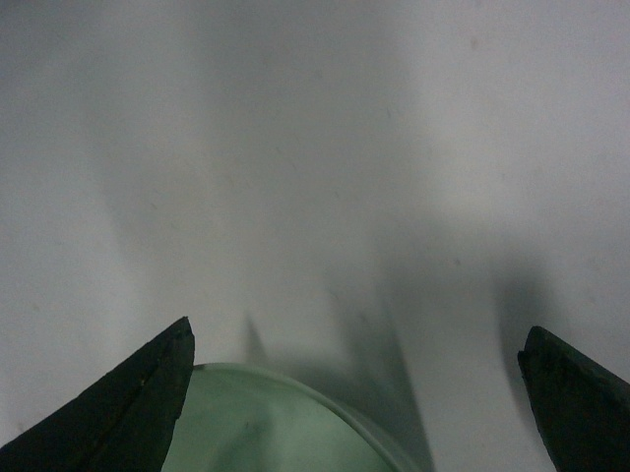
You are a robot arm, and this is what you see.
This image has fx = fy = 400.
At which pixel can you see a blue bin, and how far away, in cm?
This photo doesn't show any blue bin.
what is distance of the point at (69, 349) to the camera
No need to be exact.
Somewhere near 18 cm.
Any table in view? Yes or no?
Yes
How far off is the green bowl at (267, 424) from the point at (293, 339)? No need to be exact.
That's roughly 3 cm.
